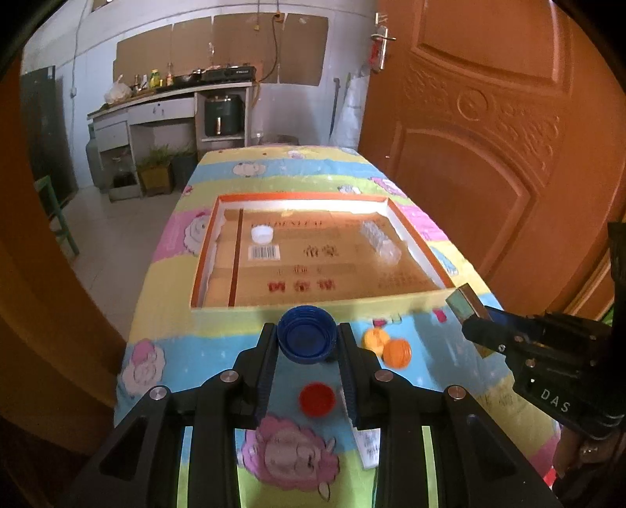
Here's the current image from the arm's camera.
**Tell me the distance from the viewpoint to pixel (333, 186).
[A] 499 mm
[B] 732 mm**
[A]

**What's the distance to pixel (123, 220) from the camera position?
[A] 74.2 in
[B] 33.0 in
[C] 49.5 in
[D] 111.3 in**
[C]

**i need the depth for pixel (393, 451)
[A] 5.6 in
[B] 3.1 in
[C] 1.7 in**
[C]

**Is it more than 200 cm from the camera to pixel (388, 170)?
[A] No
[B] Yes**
[A]

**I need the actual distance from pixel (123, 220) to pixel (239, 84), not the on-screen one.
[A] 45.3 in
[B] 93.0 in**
[A]

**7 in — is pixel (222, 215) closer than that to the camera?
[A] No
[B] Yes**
[A]

